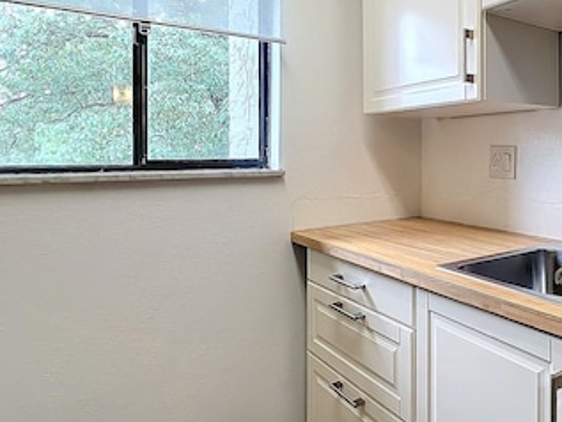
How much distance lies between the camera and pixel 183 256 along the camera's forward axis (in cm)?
176

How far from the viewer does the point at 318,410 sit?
1.88m

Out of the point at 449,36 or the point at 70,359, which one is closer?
the point at 449,36

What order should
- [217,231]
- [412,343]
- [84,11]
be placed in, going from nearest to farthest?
[412,343]
[84,11]
[217,231]

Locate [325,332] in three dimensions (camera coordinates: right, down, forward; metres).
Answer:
(0.18, 0.43, 1.78)

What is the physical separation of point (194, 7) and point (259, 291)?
3.38ft

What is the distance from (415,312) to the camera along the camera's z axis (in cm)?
126

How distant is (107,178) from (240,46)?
66 centimetres

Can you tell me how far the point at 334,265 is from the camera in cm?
168

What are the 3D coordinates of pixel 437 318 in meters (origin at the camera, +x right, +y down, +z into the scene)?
(0.40, 0.27, 1.19)

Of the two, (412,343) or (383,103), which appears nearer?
(412,343)

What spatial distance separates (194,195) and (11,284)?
542mm

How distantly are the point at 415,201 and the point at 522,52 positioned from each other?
0.90 m

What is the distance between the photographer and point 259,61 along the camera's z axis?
185 cm

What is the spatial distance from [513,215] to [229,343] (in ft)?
3.70

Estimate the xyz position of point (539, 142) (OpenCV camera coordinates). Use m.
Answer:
(0.90, -0.23, 1.50)

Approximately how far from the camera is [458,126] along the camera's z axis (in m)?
1.86

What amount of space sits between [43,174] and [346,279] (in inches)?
37.4

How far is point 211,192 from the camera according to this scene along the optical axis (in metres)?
1.77

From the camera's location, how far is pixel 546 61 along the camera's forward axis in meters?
1.39

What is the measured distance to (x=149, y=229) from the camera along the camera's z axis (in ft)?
5.59

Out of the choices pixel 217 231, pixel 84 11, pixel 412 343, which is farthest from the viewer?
pixel 217 231

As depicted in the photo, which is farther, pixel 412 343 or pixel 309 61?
pixel 309 61
